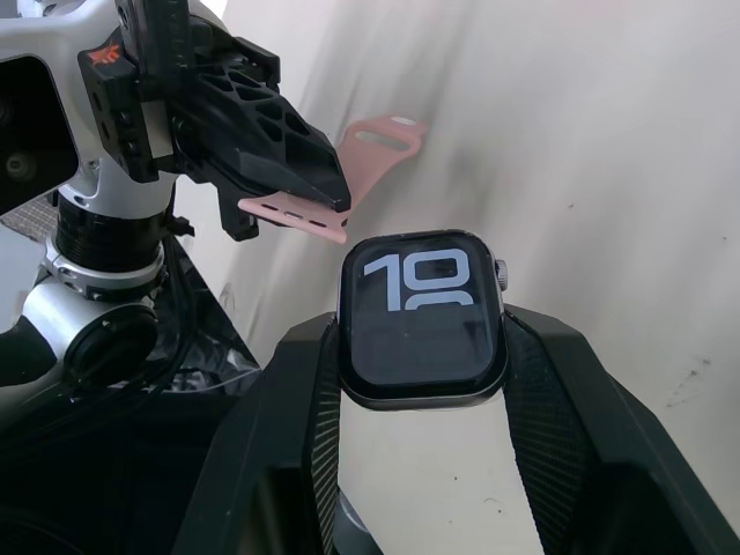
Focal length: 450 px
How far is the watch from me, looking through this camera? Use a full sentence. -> The estimated depth of the watch from the camera is 9.0 cm.
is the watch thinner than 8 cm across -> Yep.
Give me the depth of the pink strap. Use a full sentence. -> The pink strap appears at a camera distance of 14.2 cm.
